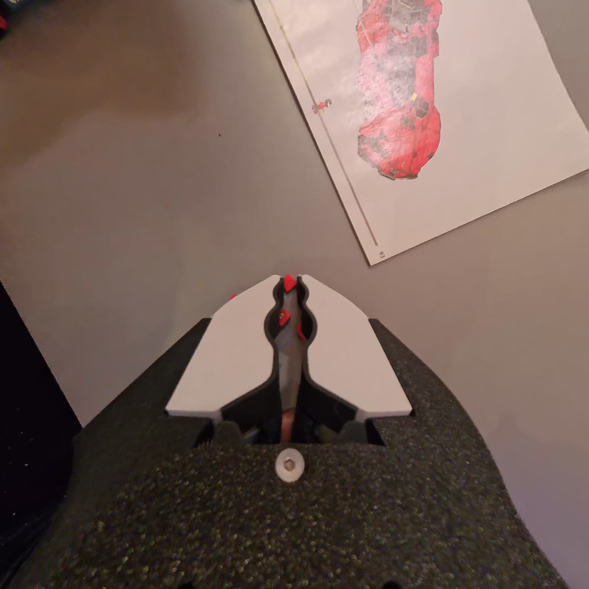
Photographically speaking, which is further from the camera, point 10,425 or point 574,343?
point 10,425

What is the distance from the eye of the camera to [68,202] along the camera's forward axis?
0.153 meters

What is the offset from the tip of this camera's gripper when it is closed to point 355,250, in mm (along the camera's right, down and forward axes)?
(37, -17, -1)

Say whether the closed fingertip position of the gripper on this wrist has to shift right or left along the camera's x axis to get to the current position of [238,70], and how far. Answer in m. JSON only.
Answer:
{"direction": "left", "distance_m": 0.030}

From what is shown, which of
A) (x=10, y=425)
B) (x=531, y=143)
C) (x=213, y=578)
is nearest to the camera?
(x=213, y=578)

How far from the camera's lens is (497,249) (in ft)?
0.451

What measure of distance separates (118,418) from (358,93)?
7.08 inches

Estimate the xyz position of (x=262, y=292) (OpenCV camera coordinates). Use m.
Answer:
(-0.015, -0.001, 0.112)

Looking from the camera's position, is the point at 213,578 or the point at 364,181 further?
the point at 364,181

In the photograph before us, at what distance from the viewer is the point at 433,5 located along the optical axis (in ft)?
0.431

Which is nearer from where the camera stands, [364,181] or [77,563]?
[77,563]

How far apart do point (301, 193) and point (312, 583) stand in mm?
148

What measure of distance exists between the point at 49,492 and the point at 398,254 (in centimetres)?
31.3

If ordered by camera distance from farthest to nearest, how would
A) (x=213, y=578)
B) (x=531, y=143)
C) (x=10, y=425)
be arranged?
1. (x=10, y=425)
2. (x=531, y=143)
3. (x=213, y=578)

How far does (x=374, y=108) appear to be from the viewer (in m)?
0.137

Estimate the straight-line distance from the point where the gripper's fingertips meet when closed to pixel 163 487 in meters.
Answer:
0.110

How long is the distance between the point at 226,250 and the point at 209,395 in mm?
99

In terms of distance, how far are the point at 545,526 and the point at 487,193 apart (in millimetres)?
196

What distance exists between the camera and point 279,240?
0.146 m

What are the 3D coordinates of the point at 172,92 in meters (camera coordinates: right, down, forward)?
(-0.071, -0.118, 0.144)

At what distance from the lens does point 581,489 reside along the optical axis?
142 mm

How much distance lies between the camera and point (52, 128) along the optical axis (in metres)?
0.151

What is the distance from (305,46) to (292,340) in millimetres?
166

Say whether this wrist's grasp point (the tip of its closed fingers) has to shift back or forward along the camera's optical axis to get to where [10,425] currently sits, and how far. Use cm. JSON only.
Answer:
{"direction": "forward", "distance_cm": 2.0}

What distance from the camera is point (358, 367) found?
0.076 meters

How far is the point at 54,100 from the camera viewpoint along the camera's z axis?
0.149 metres

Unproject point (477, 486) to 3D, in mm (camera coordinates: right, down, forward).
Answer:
(38, 39, 51)
